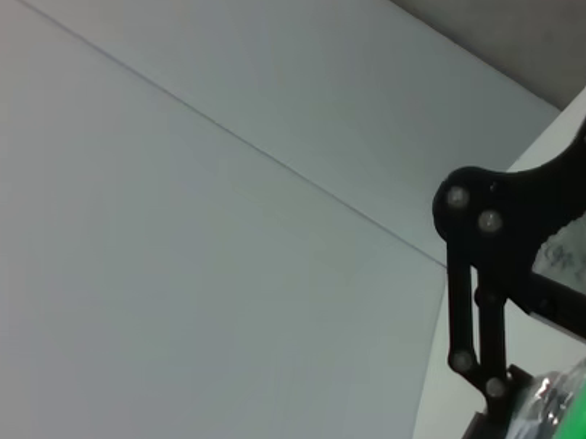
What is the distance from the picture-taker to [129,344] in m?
0.57

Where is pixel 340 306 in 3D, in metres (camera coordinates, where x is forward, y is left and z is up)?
(0.687, -0.037, -0.068)

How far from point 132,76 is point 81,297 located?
244 mm

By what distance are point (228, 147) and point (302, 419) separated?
0.26m

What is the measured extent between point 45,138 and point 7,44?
9.8cm

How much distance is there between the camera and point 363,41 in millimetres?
973

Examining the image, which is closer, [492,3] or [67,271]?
[67,271]

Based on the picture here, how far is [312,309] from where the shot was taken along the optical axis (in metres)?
0.67

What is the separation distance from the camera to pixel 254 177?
73.8cm

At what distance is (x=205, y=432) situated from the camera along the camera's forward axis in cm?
55.0

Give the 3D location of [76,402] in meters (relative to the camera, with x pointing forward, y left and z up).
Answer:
(0.519, 0.129, -0.109)

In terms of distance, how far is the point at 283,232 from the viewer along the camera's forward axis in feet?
2.33

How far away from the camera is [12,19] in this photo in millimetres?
713

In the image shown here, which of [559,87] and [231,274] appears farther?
[559,87]

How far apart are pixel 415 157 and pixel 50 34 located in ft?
1.20

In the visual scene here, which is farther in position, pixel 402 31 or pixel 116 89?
pixel 402 31

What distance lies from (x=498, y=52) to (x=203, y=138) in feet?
1.54

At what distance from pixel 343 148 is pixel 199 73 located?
0.490 feet

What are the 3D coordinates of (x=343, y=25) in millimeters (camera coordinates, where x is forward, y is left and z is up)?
(975, -54, 211)

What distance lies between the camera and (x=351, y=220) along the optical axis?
765mm

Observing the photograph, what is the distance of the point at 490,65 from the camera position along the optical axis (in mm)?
1081
